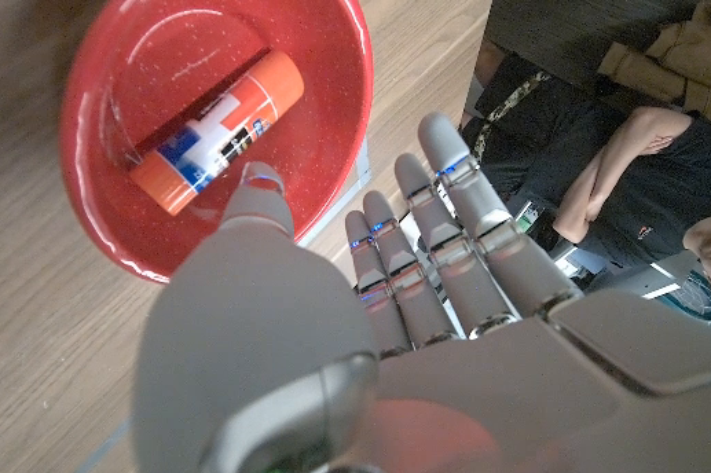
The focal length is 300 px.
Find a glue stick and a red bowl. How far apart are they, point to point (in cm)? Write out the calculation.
Glue stick: at (217, 131), depth ≈ 16.1 cm
Red bowl: at (332, 83), depth ≈ 19.4 cm
Offset across the image ≈ 7.1 cm
Depth offset = 19.4 - 16.1 = 3.3 cm
Total distance = √(offset across the image² + depth offset²) = √(7.1² + 3.3²) = 7.8 cm
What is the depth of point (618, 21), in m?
1.118
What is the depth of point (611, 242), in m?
1.211
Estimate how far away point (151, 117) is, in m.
0.158
